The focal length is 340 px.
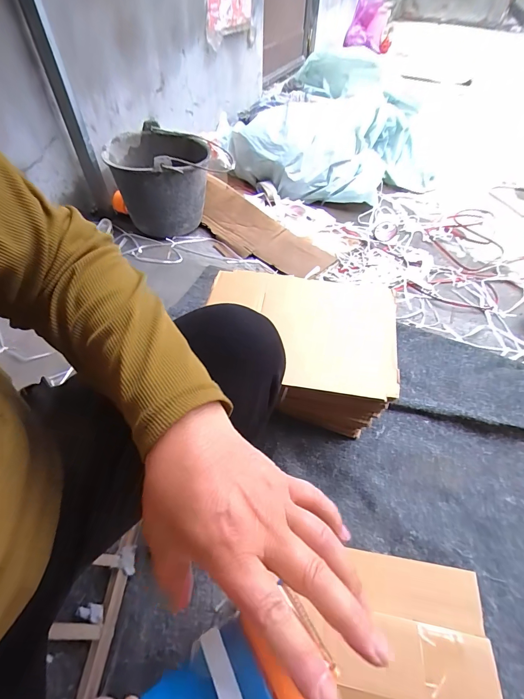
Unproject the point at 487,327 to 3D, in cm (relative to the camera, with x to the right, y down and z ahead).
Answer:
(67.9, -6.7, 103.3)

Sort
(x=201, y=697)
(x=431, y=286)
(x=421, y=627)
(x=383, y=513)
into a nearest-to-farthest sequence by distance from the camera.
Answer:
(x=201, y=697) < (x=421, y=627) < (x=383, y=513) < (x=431, y=286)

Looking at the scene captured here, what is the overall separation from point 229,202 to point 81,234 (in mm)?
1156

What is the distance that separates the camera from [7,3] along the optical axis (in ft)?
3.074

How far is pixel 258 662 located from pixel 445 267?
1.270m

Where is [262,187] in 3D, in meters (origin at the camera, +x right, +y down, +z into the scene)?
(0.003, -0.675, 1.425)

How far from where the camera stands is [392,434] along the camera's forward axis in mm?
782

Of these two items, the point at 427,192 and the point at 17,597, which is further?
the point at 427,192

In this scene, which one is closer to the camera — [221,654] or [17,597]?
[221,654]

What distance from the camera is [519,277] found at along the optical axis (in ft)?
3.805

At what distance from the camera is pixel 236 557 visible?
0.188m

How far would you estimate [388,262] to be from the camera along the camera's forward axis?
121.1cm

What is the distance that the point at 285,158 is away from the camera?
134.3cm

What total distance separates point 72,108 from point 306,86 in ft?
3.709

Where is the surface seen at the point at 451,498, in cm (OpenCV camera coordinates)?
(38.1, 29.9, 68.8)

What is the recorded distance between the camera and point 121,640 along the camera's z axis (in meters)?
0.557

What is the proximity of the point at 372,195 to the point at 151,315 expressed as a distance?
1.353 m

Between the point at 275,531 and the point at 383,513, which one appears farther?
the point at 383,513

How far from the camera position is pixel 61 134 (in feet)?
3.753

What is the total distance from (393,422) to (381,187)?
111.9 centimetres

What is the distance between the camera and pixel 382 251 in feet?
4.126

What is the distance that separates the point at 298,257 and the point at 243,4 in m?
1.804

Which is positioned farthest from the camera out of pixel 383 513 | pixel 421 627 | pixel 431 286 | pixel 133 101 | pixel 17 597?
pixel 133 101
